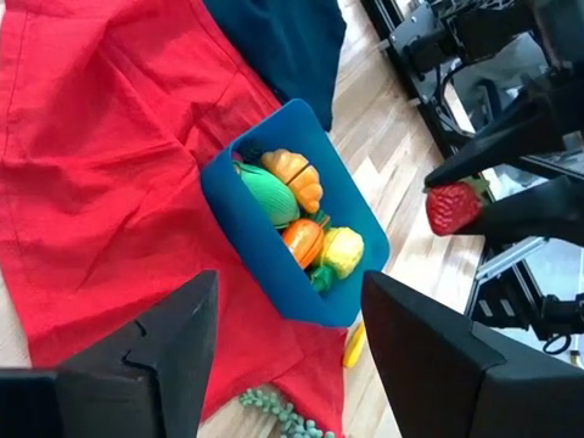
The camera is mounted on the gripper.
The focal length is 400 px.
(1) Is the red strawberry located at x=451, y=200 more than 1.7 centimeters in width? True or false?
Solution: True.
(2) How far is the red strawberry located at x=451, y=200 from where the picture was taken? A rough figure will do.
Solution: 9 inches.
